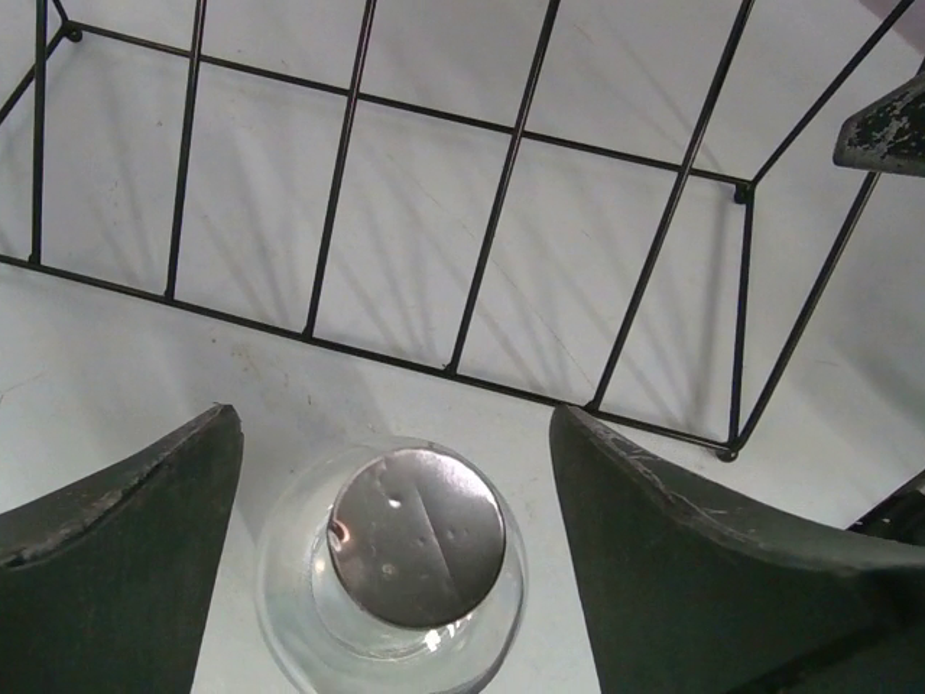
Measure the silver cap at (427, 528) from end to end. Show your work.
True span ≈ 3.3 cm
Endpoints: (355, 601), (481, 475)
Span in pixels = √((481 − 355)² + (601 − 475)²) = 178 px
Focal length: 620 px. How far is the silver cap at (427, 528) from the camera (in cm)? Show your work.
Depth = focal length × true span ÷ span in pixels = 620 × 3.3 ÷ 178 = 11.5 cm
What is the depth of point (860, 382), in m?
0.389
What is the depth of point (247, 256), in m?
0.398
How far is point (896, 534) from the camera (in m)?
0.345
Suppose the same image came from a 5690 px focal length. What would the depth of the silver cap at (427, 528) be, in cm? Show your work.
Depth = focal length × true span ÷ span in pixels = 5690 × 3.3 ÷ 178 = 105.5 cm
